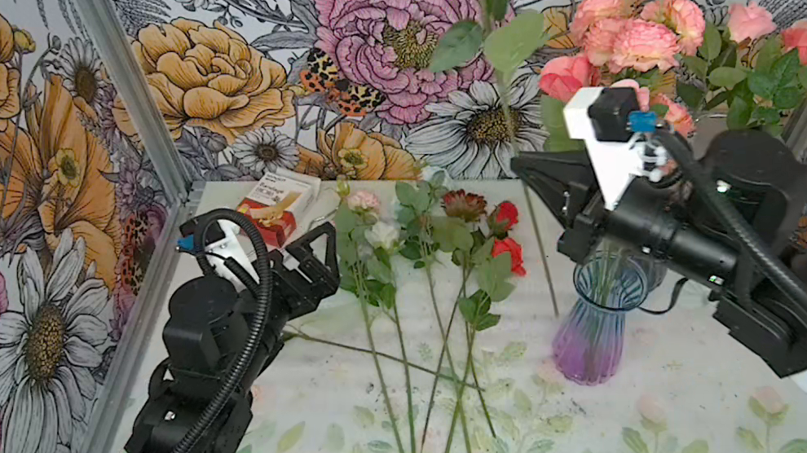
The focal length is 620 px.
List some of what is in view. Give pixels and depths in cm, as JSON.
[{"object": "pink purple glass vase", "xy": [588, 343], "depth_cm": 87.0}]
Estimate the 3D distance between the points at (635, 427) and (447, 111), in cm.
63.3
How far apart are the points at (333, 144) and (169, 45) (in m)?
0.329
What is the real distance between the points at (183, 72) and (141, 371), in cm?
50.9
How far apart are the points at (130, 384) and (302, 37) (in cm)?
62.5
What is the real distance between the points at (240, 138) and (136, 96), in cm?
19.2
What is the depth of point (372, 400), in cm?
94.3
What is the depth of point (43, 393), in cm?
85.7
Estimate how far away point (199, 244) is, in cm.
59.2
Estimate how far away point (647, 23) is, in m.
0.695
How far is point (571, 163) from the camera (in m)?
0.527
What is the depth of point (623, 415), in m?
0.932
